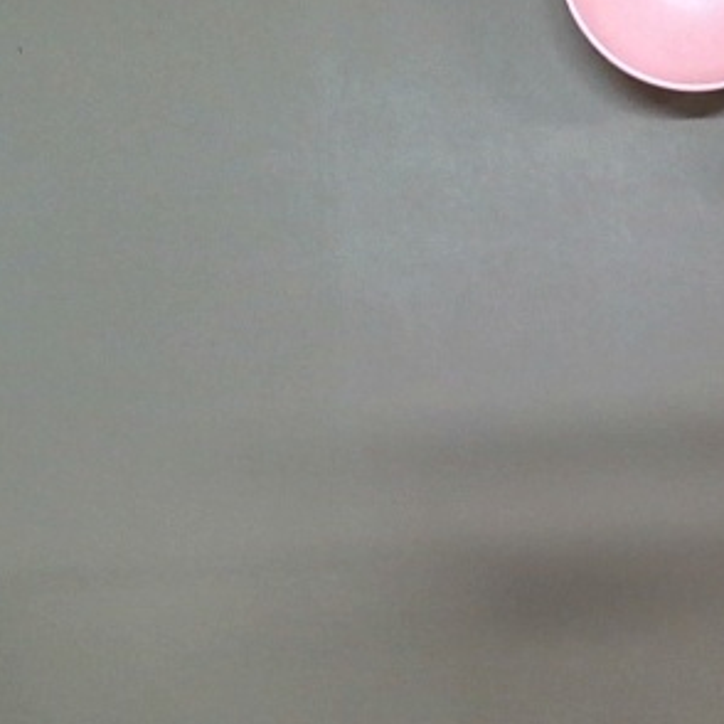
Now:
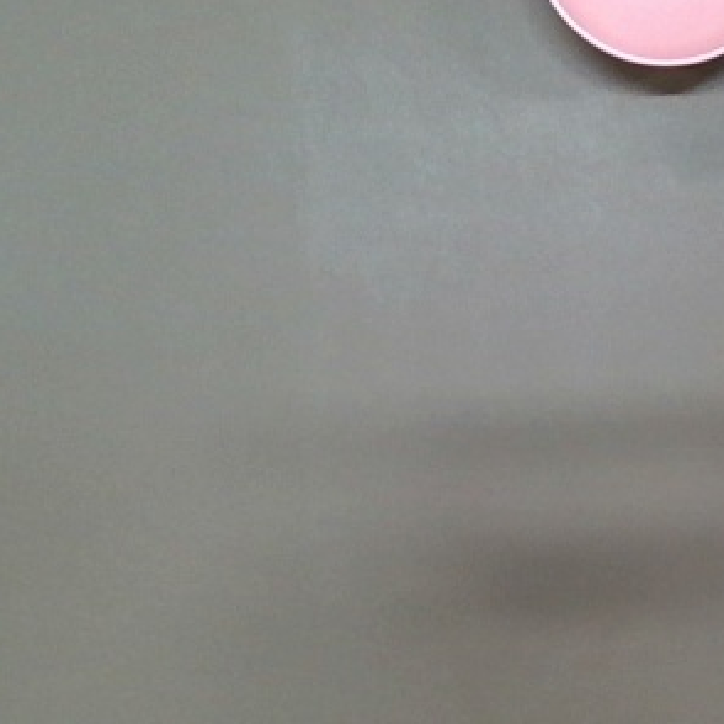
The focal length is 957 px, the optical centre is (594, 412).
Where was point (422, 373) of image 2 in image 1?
[455, 399]
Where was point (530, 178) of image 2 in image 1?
[560, 203]
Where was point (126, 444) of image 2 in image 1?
[160, 476]
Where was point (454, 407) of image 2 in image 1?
[487, 433]
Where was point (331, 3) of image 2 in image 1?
[359, 34]
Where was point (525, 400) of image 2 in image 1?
[558, 424]
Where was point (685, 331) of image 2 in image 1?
[717, 352]
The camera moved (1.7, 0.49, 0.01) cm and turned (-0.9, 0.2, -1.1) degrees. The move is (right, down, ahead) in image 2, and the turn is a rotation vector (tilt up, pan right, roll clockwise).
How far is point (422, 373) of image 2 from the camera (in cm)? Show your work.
Match in image 1: (455, 399)
Lens distortion: small
Without the rotation = (455, 399) rotated by (0.9, -0.2, 1.1) degrees = (452, 381)
Disparity in x = 452 - 422 = 30 px
Pixels from centre = 452 - 594 = -142 px
Depth = (focal length * move right - pixels from centre * move ahead) / disparity = (957 * 1.7 - (-142) * 0.01) / 30 = (1626.9 - (-1.42)) / 30 = 1628.32 / 30 = 54.3 cm
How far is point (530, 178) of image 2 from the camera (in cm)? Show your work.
Match in image 1: (560, 203)
Lens distortion: small
Without the rotation = (560, 203) rotated by (0.9, -0.2, 1.1) degrees = (561, 187)
Disparity in x = 561 - 530 = 31 px
Pixels from centre = 561 - 594 = -33 px
Depth = (focal length * move right - pixels from centre * move ahead) / disparity = (957 * 1.7 - (-33) * 0.01) / 31 = (1626.9 - (-0.33)) / 31 = 1627.23 / 31 = 52.5 cm
